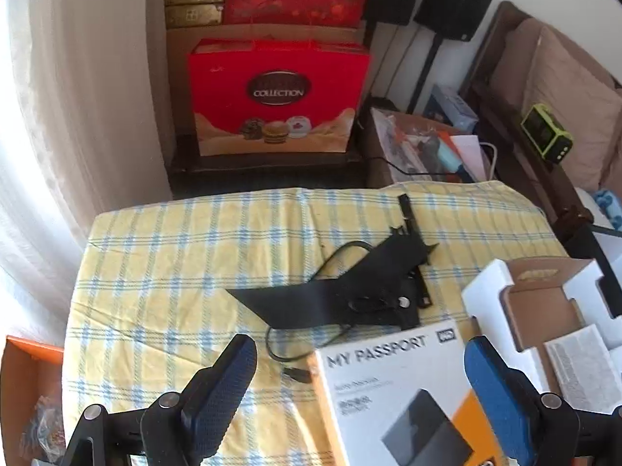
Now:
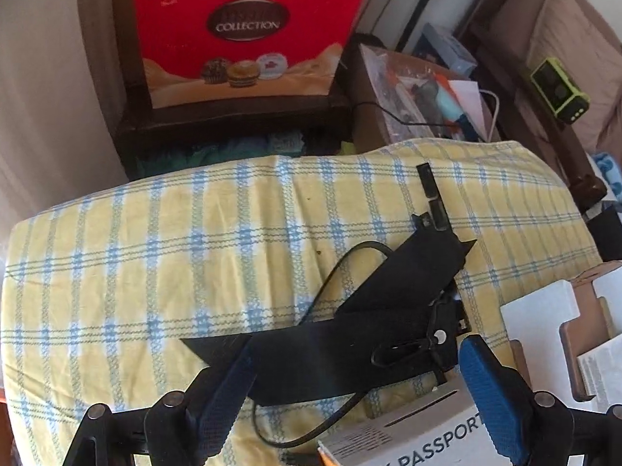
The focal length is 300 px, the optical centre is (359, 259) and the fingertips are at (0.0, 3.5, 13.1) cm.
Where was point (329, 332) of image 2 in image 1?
[323, 286]
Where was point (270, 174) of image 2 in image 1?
[293, 198]
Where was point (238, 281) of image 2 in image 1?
[268, 258]
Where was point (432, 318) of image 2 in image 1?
[396, 287]
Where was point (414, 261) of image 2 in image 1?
[387, 253]
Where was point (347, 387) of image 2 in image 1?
[332, 319]
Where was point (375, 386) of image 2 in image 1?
[352, 324]
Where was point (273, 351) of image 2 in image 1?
[285, 295]
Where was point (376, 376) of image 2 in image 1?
[353, 316]
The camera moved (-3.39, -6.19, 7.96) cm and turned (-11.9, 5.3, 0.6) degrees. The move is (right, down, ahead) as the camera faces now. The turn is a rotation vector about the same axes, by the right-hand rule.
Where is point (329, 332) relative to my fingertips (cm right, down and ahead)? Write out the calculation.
Match in image 1: (323, 286)
Lens distortion: small
With the camera's turn undone = (323, 286) rotated by (11.9, -5.3, -0.6) degrees = (294, 224)
Parallax in y = 224 − 332 = -108 px
Pixels from centre = 224 − 259 = -35 px
Depth = (focal length × move down − pixels from centre × move ahead) ÷ parallax = (300 × (-6.19) − (-35) × 7.96) ÷ (-108) = (-1857 − (-278.6)) ÷ (-108) = -1578.4 ÷ (-108) = 14.6 cm
Right of the camera = (x − centre x) × depth ÷ focal length = (329 − 359) × 14.6 ÷ 300 = -1.5 cm
Down from the camera = (y − centre y) × depth ÷ focal length = (332 − 259) × 14.6 ÷ 300 = 3.6 cm
Offset = (right, down, depth) − fingertips = (-1.5, 3.6, 14.6) − (0.0, 3.5, 13.1) = (-1.5, 0.1, 1.5) cm
Would the fingertips close on that exact spot? maybe
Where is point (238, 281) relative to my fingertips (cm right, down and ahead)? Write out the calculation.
Match in image 1: (268, 258)
Lens distortion: small
With the camera's turn undone = (268, 258) rotated by (11.9, -5.3, -0.6) degrees = (234, 195)
Parallax in y = 195 − 281 = -86 px
Pixels from centre = 195 − 259 = -64 px
Depth = (focal length × move down − pixels from centre × move ahead) ÷ parallax = (300 × (-6.19) − (-64) × 7.96) ÷ (-86) = (-1857 − (-509.44)) ÷ (-86) = -1347.56 ÷ (-86) = 15.7 cm
Right of the camera ≈ -6.7 cm
Down from the camera ≈ 1.2 cm
Offset = (right, down, depth) − fingertips = (-6.7, 1.2, 15.7) − (0.0, 3.5, 13.1) = (-6.7, -2.3, 2.6) cm
Would the fingertips close on that exact spot? no
